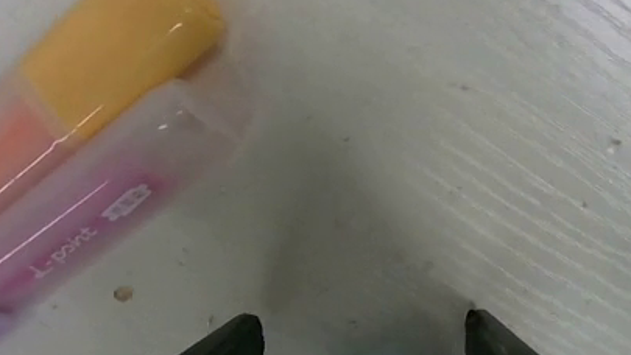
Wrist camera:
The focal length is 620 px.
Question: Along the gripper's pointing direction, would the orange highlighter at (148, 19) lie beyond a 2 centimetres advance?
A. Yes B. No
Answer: A

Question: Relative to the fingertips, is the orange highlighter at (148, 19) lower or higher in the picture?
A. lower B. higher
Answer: B

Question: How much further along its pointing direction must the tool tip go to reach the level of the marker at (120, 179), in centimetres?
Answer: 1.5 centimetres

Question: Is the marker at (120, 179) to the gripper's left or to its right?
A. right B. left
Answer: B

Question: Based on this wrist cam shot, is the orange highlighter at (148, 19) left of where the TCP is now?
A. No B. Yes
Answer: B

